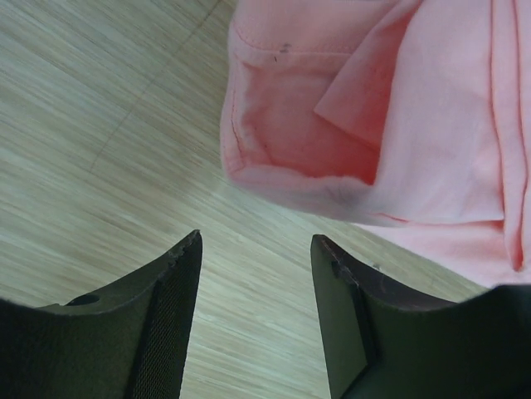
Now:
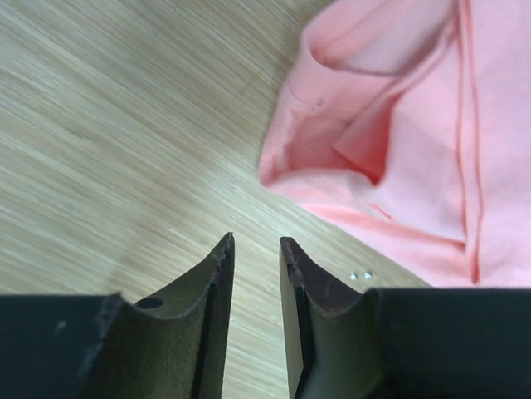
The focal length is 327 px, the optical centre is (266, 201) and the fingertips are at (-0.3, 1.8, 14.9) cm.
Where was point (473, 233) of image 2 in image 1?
[514, 207]
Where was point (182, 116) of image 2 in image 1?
[120, 62]
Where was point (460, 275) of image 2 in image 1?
[499, 261]
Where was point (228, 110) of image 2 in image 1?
[184, 52]
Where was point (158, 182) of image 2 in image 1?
[100, 155]
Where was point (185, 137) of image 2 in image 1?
[128, 92]
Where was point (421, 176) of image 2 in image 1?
[437, 144]
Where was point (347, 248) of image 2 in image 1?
[349, 237]
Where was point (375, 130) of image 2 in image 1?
[370, 81]
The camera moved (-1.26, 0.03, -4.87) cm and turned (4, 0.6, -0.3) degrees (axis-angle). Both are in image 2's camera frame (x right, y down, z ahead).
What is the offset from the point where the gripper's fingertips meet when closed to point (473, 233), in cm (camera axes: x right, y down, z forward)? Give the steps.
In image 1: (514, 207)
Lens distortion: small
With the camera's turn undone = (514, 207) rotated by (-4, -0.6, 0.3) degrees = (509, 231)
Parallax in x = 509 − 473 = 36 px
Pixels from centre = 509 − 266 = 243 px
Depth = (focal length × move right − pixels from centre × move ahead) / parallax = (327 × (-1.26) − 243 × (-4.87)) / 36 = (-412.02 − (-1183.41)) / 36 = 771.39 / 36 = 21.4 cm
Right of the camera ≈ 13.8 cm
Down from the camera ≈ 2.1 cm
From the fingertips = (right, down, depth) − fingertips = (13.8, 2.1, 21.4) − (-0.3, 1.8, 14.9) = (14.1, 0.3, 6.5) cm
Between the fingers? no
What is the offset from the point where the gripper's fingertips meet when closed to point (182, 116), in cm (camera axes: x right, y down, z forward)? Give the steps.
In image 1: (120, 62)
Lens distortion: small
With the camera's turn undone = (120, 62) rotated by (-4, -0.6, 0.3) degrees = (120, 87)
Parallax in x = 120 − 182 = -62 px
Pixels from centre = 120 − 266 = -146 px
Depth = (focal length × move right − pixels from centre × move ahead) / parallax = (327 × (-1.26) − (-146) × (-4.87)) / (-62) = (-412.02 − 711.02) / (-62) = -1123.04 / (-62) = 18.1 cm
Right of the camera = (x − centre x) × depth / focal length = (182 − 266) × 18.1 / 327 = -4.6 cm
Down from the camera = (y − centre y) × depth / focal length = (116 − 201) × 18.1 / 327 = -4.7 cm
From the fingertips = (right, down, depth) − fingertips = (-4.6, -4.7, 18.1) − (-0.3, 1.8, 14.9) = (-4.3, -6.5, 3.2) cm
Between the fingers? no
